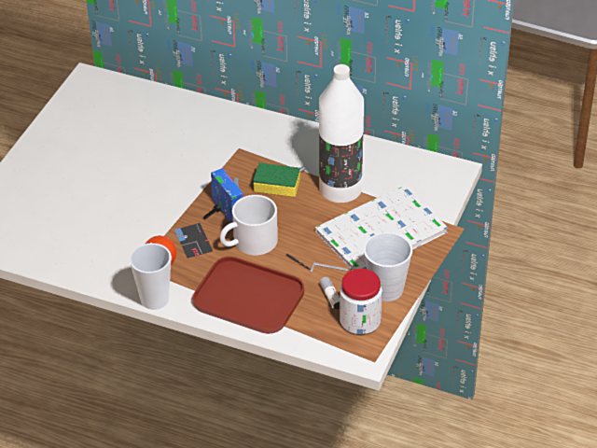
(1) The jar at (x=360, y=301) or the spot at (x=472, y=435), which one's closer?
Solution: The jar at (x=360, y=301).
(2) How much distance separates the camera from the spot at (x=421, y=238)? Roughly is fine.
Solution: 3.1 m.
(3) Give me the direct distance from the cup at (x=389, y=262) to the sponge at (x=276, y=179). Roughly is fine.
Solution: 0.3 m.
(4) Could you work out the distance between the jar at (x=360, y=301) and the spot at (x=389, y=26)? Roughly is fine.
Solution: 0.7 m.
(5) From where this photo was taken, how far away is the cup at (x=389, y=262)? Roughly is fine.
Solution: 3.1 m.
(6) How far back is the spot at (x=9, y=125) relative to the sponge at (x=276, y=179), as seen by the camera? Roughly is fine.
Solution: 1.5 m.
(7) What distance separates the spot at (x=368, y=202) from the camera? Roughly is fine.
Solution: 3.2 m.
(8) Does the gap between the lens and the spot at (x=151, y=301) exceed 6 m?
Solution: No.
